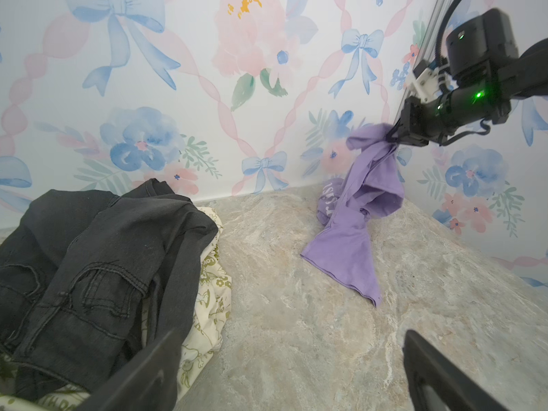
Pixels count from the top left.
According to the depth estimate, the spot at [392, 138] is 468 mm from the camera.
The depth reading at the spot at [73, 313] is 257 mm.
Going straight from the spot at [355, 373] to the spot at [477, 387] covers 327 mm.
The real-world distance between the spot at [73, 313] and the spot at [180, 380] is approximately 134 mm.
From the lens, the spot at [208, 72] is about 520 mm away.
